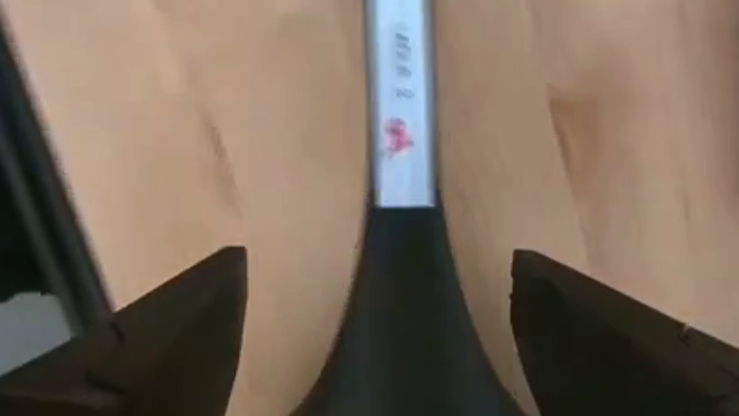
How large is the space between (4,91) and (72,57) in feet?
0.090

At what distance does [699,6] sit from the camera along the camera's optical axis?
0.473 feet

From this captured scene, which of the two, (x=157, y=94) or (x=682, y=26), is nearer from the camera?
(x=682, y=26)

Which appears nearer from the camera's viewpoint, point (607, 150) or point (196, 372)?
point (196, 372)

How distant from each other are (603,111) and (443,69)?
0.138 ft

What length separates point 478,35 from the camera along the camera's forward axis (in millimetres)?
154

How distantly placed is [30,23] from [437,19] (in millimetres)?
125

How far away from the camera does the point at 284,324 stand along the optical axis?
0.613ft

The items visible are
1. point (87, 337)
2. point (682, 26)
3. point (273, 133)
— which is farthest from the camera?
point (273, 133)

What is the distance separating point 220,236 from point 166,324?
11.2cm

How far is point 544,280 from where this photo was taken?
92 mm

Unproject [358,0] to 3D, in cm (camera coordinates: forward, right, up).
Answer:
(15.6, -0.3, 5.5)

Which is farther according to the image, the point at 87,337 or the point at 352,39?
the point at 352,39

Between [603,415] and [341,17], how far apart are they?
11.7 cm

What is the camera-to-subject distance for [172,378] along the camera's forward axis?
0.229ft

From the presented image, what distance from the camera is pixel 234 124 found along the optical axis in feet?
0.564

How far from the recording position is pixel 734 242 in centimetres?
15.7

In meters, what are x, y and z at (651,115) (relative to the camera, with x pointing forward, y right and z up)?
(0.153, 0.070, 0.024)

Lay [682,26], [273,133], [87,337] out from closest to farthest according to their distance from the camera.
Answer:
[87,337] → [682,26] → [273,133]

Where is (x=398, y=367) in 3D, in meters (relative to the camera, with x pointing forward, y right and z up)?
(0.145, 0.007, -0.038)

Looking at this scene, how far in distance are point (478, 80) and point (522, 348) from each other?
0.080 m

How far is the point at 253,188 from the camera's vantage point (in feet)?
0.579

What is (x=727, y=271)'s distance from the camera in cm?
16.0
